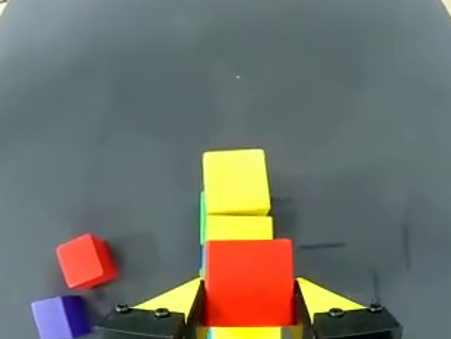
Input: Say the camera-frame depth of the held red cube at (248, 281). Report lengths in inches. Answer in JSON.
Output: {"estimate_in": 4.0}
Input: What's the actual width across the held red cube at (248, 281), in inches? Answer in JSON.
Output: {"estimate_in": 1.2}
